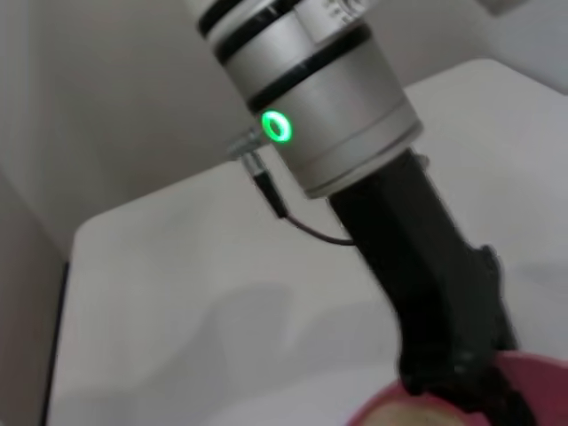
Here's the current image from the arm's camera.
Check: the spot at <129, 253> nearer than 130 cm to camera? True or false?
true

Work out how far the spot at <491, 119> is from the camera's viewpoint. [cm]
It's about 58.2 cm away.

closer one? the spot at <491, 27> / the spot at <284, 383>
Looks like the spot at <284, 383>.

From the camera, how far is the spot at <357, 149> (cm)?
The camera is 24.3 cm from the spot at <357, 149>.

Find the depth of the spot at <422, 27>. [cm]
Approximately 76.3 cm.

i need the depth for the spot at <283, 334>
[cm]
The camera is 45.6 cm from the spot at <283, 334>.

